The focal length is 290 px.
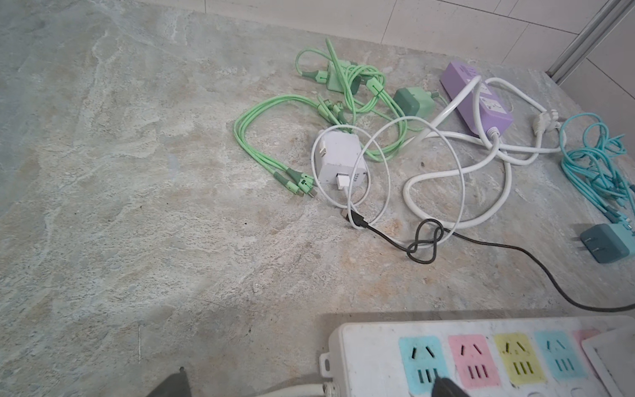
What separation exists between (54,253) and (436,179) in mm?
392

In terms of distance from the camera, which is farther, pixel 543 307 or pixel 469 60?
pixel 469 60

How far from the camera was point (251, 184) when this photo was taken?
29.2cm

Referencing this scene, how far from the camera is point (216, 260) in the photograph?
234 mm

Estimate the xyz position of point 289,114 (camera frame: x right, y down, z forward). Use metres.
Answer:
(-0.037, -0.099, 0.376)

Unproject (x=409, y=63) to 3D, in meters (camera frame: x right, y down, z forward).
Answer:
(0.168, -0.228, 0.551)

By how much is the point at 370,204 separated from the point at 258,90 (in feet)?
0.683

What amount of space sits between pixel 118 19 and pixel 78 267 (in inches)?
13.95

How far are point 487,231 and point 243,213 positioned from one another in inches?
11.03

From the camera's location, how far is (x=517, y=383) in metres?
0.205

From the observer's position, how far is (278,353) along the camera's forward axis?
0.204m

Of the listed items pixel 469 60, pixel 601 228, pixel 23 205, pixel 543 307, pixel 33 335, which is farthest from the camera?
pixel 469 60

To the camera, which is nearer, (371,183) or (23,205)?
(23,205)

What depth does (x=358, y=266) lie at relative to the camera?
10.47 inches

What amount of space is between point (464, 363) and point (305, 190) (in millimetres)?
195

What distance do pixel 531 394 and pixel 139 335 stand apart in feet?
0.936

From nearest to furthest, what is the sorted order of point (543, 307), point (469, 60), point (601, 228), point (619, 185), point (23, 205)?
point (23, 205), point (543, 307), point (601, 228), point (619, 185), point (469, 60)

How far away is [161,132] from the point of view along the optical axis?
30.4 centimetres

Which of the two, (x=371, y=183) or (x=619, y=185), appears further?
(x=619, y=185)

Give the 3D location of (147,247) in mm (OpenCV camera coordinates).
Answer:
(-139, 38, 227)

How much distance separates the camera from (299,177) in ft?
0.992

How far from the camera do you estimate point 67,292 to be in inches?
7.60

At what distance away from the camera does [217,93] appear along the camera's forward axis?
1.194 feet
